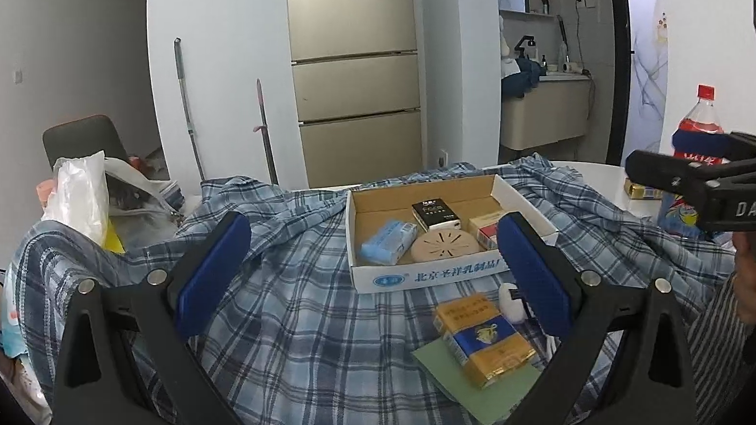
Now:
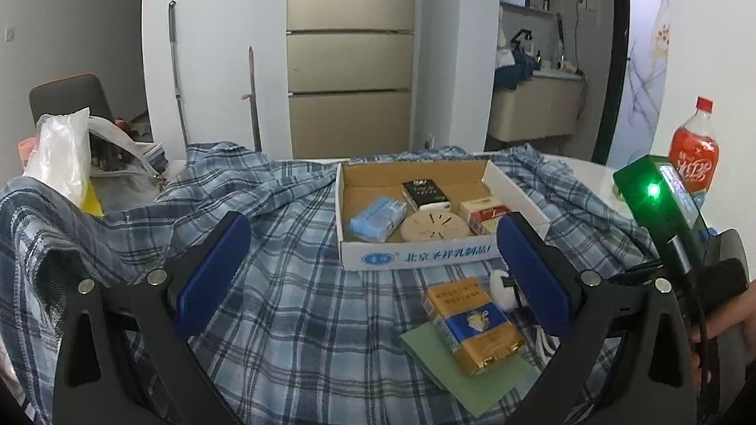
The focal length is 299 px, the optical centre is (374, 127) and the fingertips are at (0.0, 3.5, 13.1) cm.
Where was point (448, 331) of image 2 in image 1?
[456, 345]
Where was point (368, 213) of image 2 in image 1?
[378, 237]
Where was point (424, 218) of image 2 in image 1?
[433, 237]
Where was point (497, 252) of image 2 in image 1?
[504, 263]
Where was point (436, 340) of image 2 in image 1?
[447, 355]
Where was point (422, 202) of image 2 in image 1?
[432, 222]
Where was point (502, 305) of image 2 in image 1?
[511, 317]
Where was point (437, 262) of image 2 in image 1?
[447, 279]
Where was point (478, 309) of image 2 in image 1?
[486, 323]
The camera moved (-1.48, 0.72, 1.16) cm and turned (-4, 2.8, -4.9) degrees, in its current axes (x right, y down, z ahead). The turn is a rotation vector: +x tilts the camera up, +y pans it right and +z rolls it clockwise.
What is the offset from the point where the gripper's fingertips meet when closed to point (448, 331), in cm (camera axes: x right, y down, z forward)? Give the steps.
Match in image 1: (456, 345)
Lens distortion: large, but it mostly cancels out here
Corrected for the turn = (456, 345) rotated by (4, -2.8, 4.9) degrees = (420, 318)
Shift in x = 420 - 448 = -28 px
Pixels from centre = 420 - 374 = 46 px
Depth = (focal length · move right - pixels from centre · move ahead) / shift = (299 · (-1.48) - 46 · 1.16) / (-28) = (-442.52 - 53.36) / (-28) = -495.88 / (-28) = 17.7 cm
Right of the camera ≈ 5.4 cm
Down from the camera ≈ 15.0 cm
From the fingertips = (right, down, depth) - fingertips = (5.4, 15.0, 17.7) - (0.0, 3.5, 13.1) = (5.4, 11.5, 4.6) cm
If I closed now, would that point be between the fingertips? no
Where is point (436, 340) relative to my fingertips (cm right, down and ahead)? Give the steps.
Match in image 1: (447, 355)
Lens distortion: large, but it mostly cancels out here
Corrected for the turn = (447, 355) rotated by (4, -2.8, 4.9) degrees = (411, 326)
Shift in x = 411 - 436 = -25 px
Pixels from centre = 411 - 374 = 37 px
Depth = (focal length · move right - pixels from centre · move ahead) / shift = (299 · (-1.48) - 37 · 1.16) / (-25) = (-442.52 - 42.92) / (-25) = -485.44 / (-25) = 19.4 cm
Right of the camera ≈ 5.1 cm
Down from the camera ≈ 17.5 cm
From the fingertips = (right, down, depth) - fingertips = (5.1, 17.5, 19.4) - (0.0, 3.5, 13.1) = (5.1, 14.0, 6.3) cm
If I closed now, would that point be between the fingertips? no
